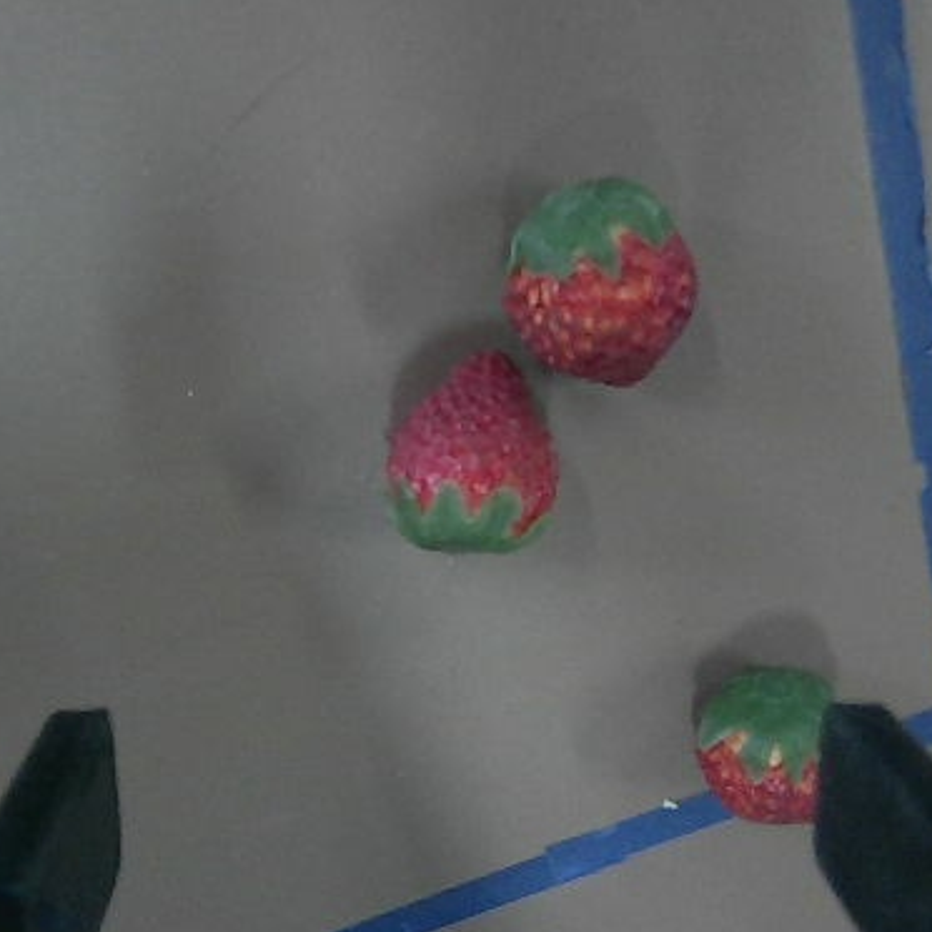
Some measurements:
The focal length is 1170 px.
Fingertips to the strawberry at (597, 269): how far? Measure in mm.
roughly 76 mm

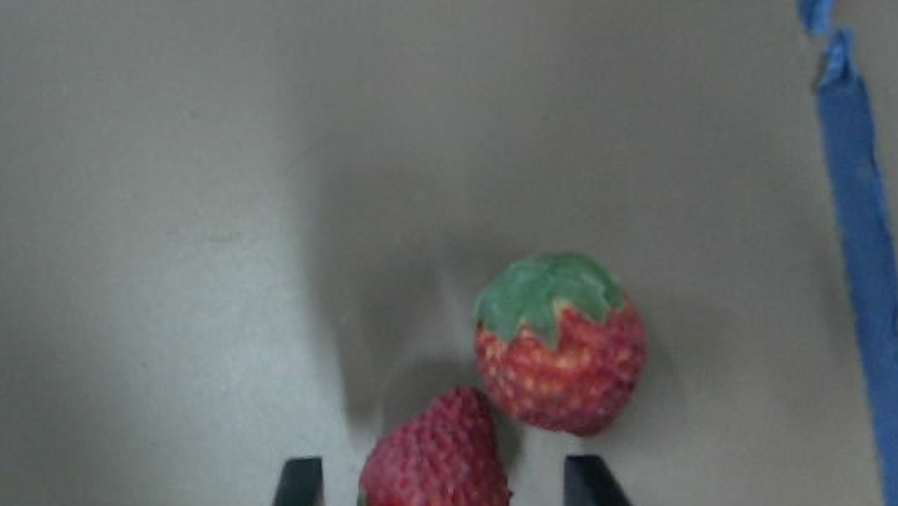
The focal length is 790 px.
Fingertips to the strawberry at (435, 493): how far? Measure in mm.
roughly 17 mm

